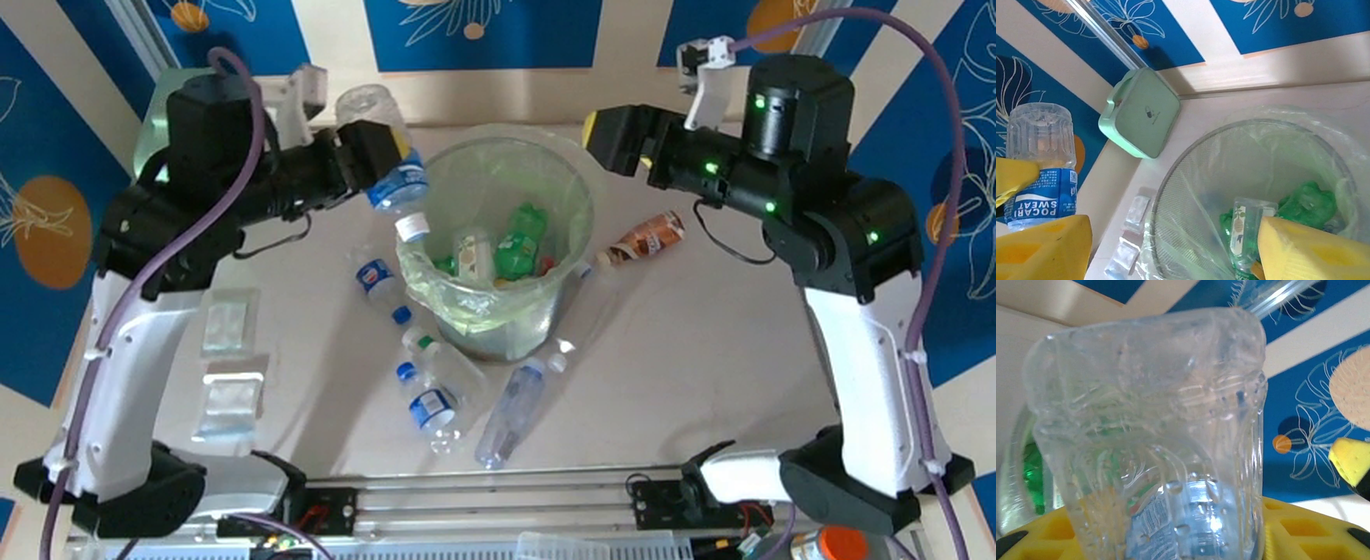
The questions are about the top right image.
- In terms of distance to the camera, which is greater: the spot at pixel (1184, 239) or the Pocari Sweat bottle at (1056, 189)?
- It would be the spot at pixel (1184, 239).
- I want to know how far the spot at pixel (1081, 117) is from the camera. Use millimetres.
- It's roughly 829 millimetres from the lens.
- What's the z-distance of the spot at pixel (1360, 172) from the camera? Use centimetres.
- 26.0 centimetres, roughly.
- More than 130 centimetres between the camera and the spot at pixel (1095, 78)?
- nope
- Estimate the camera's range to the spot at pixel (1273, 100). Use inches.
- Looks like 29.7 inches.
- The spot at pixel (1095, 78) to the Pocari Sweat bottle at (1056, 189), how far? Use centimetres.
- About 69.0 centimetres, straight-line.
